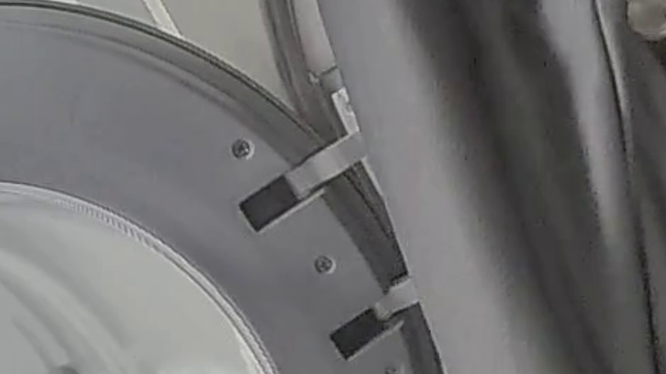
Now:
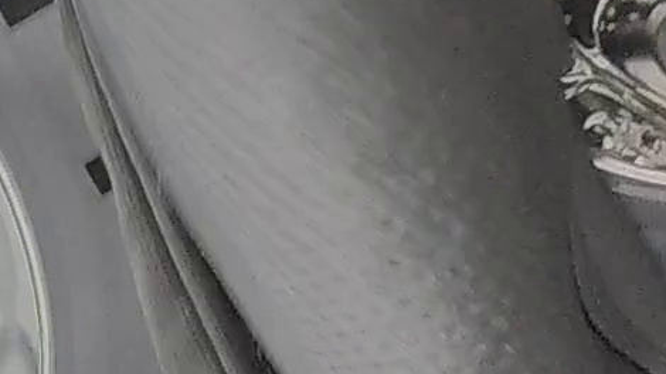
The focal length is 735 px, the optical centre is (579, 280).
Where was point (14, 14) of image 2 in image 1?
[259, 219]
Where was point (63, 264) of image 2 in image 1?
out of view
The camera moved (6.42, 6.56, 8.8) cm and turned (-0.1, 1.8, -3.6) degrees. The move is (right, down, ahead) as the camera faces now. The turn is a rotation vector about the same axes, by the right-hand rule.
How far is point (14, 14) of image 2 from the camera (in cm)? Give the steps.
In image 1: (259, 219)
Lens distortion: too large to triangulate
Depth ≈ 23.8 cm
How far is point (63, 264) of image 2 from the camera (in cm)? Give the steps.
In image 1: out of view, so can't triangulate
Depth ≈ 26.7 cm
